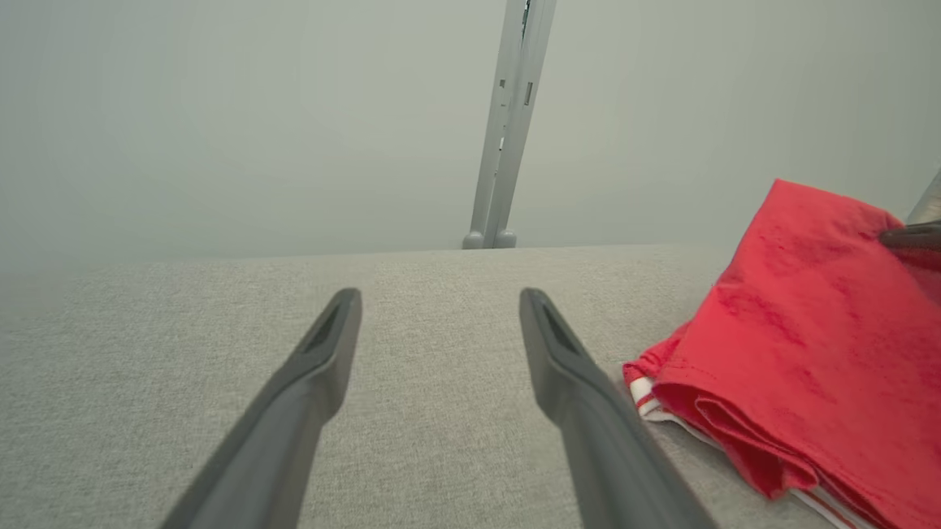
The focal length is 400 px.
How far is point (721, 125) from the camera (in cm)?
74.8
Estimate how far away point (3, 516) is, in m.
0.152
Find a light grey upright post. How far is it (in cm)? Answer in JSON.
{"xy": [500, 120], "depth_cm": 65.0}
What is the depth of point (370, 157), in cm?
62.9
